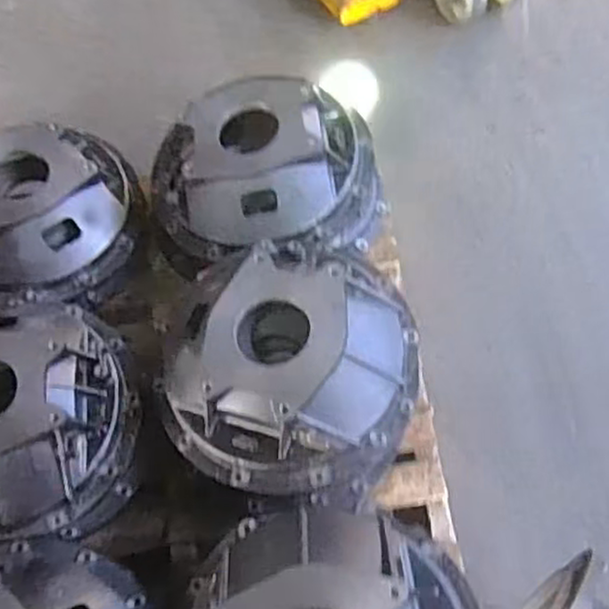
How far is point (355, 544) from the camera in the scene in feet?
3.12

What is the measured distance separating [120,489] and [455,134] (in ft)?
3.79

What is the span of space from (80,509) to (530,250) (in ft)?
3.55

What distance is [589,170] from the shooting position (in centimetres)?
172.2

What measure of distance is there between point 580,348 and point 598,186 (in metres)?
0.43

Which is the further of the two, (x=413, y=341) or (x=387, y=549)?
(x=413, y=341)

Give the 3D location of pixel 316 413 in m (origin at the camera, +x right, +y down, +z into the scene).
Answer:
(0.018, 0.166, 1.066)

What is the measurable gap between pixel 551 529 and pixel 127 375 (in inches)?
33.17

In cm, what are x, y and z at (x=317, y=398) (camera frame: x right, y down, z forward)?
(2.0, 14.3, 106.6)

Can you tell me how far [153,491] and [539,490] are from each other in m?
0.75

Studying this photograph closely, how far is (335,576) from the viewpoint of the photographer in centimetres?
91.2

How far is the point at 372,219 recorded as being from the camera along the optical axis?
59.72 inches

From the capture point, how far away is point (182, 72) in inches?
77.01

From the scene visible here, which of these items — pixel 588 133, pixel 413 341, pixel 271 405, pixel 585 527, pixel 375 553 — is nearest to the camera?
pixel 375 553

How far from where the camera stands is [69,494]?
43.50 inches

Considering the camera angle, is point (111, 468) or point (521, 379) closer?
point (111, 468)

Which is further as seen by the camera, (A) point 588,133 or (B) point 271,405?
(A) point 588,133

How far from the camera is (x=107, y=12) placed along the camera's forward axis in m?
2.09

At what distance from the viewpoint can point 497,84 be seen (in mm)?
1889

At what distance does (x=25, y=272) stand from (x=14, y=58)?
3.008 ft

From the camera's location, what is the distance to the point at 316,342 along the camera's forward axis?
1082mm

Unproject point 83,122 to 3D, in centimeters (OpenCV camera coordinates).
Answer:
(-55.3, -44.8, 182.6)

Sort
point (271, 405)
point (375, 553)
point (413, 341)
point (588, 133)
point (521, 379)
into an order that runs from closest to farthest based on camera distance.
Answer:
point (375, 553) < point (271, 405) < point (413, 341) < point (521, 379) < point (588, 133)
